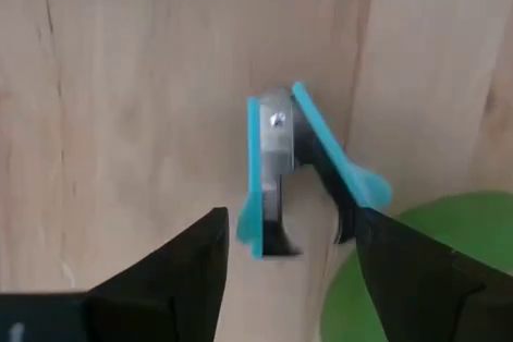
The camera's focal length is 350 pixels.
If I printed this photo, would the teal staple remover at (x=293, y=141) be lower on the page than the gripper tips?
No.
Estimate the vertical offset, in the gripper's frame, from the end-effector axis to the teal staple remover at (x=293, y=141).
2.3 centimetres up.
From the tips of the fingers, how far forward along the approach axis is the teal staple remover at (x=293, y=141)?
About 1.4 centimetres.
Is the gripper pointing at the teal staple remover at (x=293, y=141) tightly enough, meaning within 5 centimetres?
Yes.
